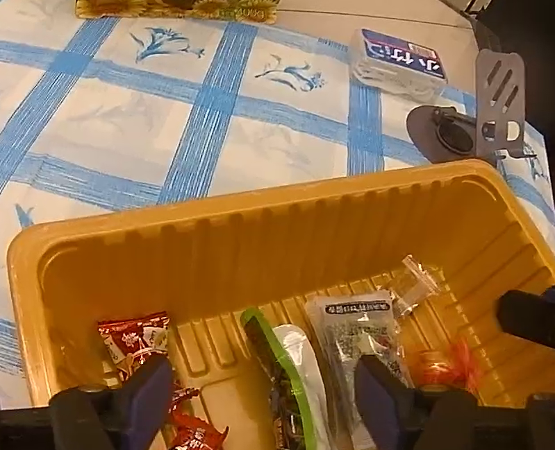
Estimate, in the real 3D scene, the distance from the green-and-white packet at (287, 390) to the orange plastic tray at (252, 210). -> 8.4 centimetres
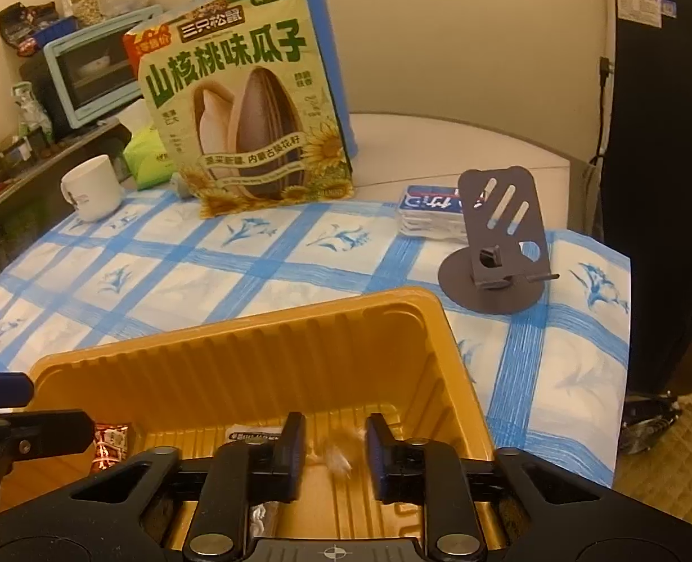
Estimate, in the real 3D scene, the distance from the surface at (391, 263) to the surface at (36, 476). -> 32.5 centimetres
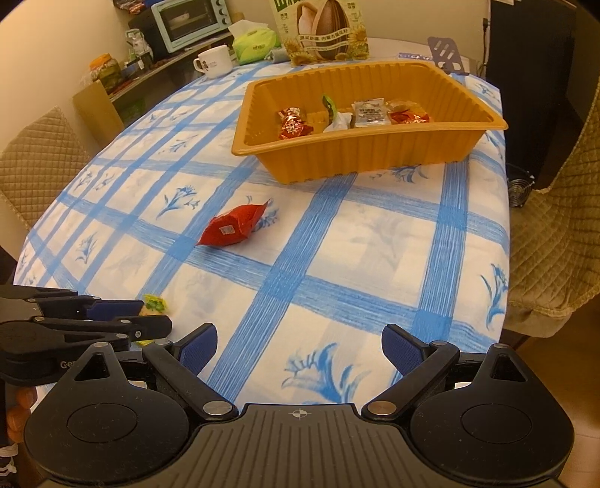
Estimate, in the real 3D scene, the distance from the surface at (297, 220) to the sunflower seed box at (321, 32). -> 52.6 centimetres
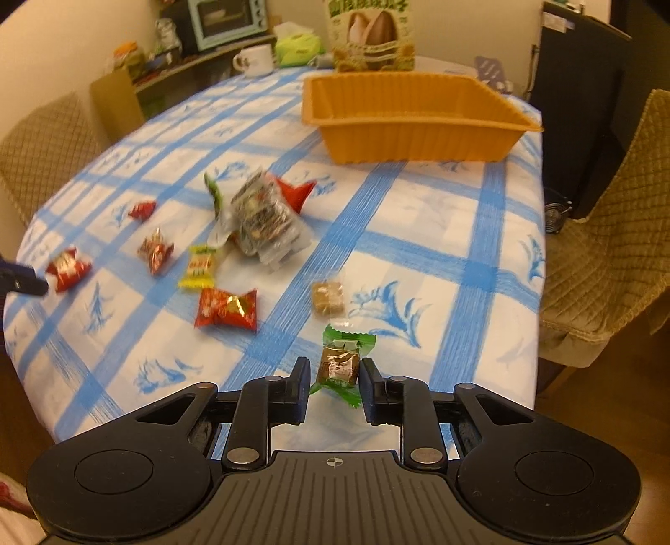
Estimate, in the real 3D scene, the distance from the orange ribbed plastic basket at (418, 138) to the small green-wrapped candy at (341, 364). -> 27.3 centimetres
